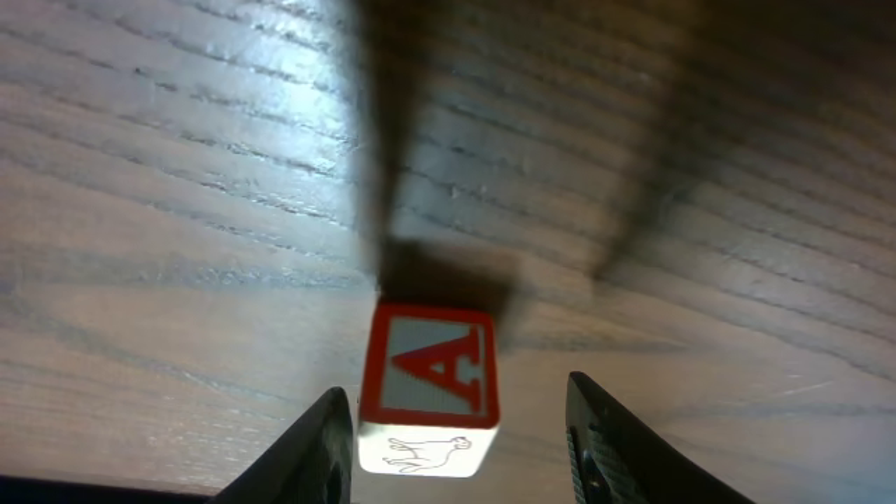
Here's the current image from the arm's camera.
Find the true width of the cube. (Unit: millimetres)
Just about 28 millimeters.

